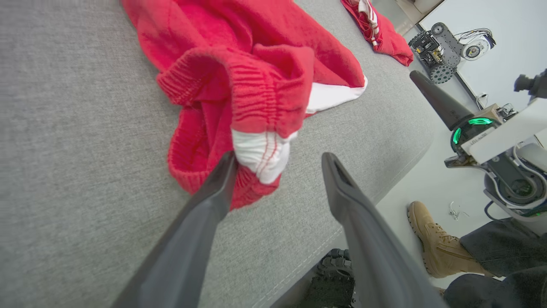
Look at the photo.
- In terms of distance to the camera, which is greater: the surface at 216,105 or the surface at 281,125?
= surface at 216,105
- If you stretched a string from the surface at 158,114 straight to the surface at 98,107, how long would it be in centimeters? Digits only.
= 3.0
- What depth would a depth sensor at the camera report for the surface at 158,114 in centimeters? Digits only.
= 12.9
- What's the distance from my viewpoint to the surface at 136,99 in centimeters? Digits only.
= 12.5
